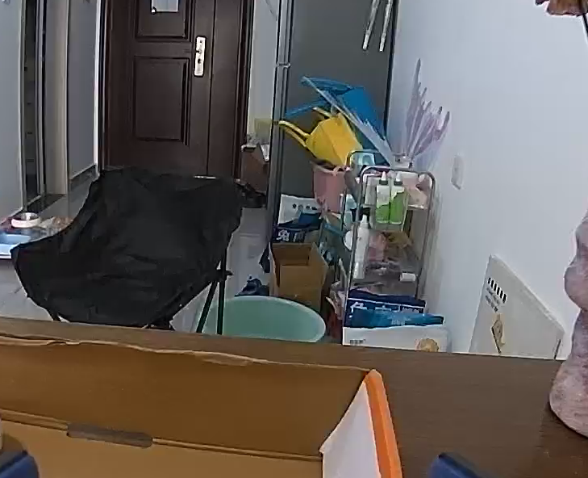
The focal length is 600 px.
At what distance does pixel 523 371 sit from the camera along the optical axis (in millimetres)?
521

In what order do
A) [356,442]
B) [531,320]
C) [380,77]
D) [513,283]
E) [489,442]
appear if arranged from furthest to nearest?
[380,77] → [513,283] → [531,320] → [489,442] → [356,442]

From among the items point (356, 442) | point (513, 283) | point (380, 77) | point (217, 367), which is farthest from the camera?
point (380, 77)

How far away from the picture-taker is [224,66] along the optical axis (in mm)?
4540

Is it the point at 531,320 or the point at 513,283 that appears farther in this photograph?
the point at 513,283

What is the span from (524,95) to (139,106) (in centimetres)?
379.3

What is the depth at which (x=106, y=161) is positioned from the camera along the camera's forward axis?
4.727 metres

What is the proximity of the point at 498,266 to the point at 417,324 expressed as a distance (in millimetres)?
439

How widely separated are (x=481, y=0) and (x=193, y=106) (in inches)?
130.74

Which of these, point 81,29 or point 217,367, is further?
point 81,29

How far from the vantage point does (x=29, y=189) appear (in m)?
3.493

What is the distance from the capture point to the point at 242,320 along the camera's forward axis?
78.10 inches

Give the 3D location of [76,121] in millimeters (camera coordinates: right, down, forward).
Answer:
(-1573, -894, 4164)

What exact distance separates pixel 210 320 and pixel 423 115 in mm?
1131

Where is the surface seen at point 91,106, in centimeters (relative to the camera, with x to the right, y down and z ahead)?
(-155.9, -106.7, 446.4)

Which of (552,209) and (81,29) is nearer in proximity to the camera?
(552,209)

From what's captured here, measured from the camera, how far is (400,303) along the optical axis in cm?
195.9

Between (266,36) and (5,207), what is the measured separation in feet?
7.920

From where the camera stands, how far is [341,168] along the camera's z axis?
2544mm

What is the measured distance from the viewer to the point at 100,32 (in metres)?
4.417

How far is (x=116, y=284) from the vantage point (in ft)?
5.082

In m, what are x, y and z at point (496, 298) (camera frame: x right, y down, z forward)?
(0.478, 0.129, 1.356)

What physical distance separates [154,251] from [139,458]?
136.2cm
